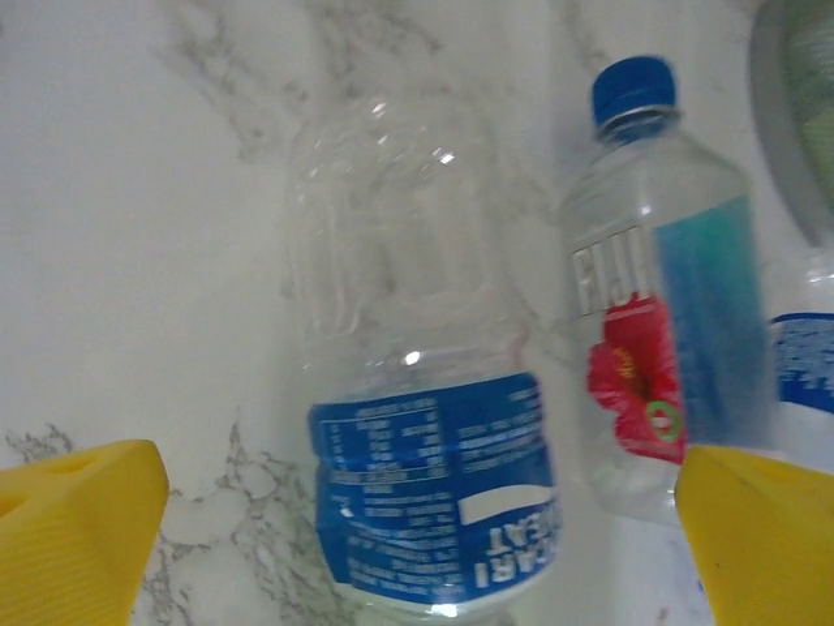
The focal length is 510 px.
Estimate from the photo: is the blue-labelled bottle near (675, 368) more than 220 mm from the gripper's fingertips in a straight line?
No.

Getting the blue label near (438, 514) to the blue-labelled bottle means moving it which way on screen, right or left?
right

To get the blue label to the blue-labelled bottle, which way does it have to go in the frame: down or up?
up

